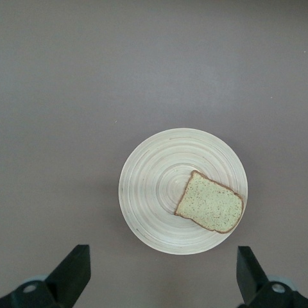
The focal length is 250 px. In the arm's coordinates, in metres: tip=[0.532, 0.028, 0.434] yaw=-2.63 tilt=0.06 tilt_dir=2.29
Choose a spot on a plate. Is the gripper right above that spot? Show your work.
Plate: at (159, 192)
Spot straight below the gripper: (173, 156)
Offset right in the picture ≈ -0.036 m
Offset up in the picture ≈ -0.086 m
Picture right, in the arm's axes = (cos(yaw), sin(yaw)) = (cos(-2.63), sin(-2.63)) = (-0.872, -0.490)
Picture up, in the arm's axes = (-sin(yaw), cos(yaw)) = (0.490, -0.872)
Move = offset right × picture right + offset up × picture up = -0.036 × (-0.872, -0.490) + (-0.086) × (0.490, -0.872) = (-0.011, 0.093) m
Goal = tip + move = (0.532, 0.028) + (-0.011, 0.093) = (0.521, 0.121) m
Distance to move = √((-0.011)² + 0.093²) = 0.094 m
Lined up (within 0.02 m)? 0.094 ≥ 0.02, so no
